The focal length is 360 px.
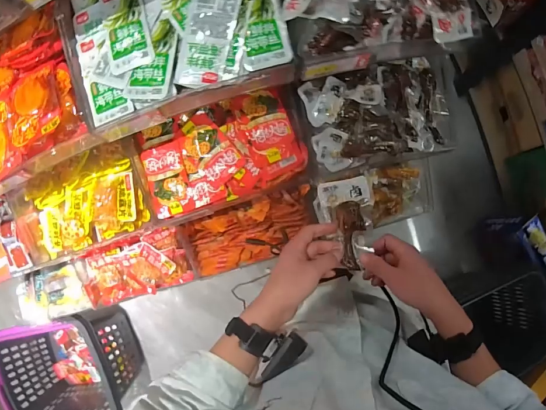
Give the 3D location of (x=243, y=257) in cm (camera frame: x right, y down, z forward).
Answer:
(-7.0, 12.1, 82.8)

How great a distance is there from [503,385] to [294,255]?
0.330 metres

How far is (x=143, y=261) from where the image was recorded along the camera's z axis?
78.5cm

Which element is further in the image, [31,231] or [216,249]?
[216,249]

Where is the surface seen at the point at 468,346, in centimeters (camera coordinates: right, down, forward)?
(24.5, 17.4, 37.5)

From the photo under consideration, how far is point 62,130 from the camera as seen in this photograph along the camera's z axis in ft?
1.482

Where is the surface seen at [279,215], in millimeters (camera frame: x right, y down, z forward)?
(14, 24, 832)

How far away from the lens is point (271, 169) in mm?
645

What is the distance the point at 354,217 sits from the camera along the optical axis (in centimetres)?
52.9

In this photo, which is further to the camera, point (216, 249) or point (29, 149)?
point (216, 249)

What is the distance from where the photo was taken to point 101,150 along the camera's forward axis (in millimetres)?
650

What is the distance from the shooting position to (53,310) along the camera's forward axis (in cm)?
82.3

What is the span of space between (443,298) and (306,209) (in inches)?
18.46

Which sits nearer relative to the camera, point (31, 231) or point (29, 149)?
point (29, 149)

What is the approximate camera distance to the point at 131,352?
1315 millimetres

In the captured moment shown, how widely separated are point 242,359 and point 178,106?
34.8cm

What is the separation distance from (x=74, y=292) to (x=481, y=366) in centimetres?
92.1

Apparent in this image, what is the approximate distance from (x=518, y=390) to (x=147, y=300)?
141.9 centimetres

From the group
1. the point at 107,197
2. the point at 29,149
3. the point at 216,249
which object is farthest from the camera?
the point at 216,249

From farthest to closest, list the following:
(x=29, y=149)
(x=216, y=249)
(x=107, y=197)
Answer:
(x=216, y=249)
(x=107, y=197)
(x=29, y=149)

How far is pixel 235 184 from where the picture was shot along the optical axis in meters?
0.657

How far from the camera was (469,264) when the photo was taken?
137.7 cm

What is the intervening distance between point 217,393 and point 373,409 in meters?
0.198
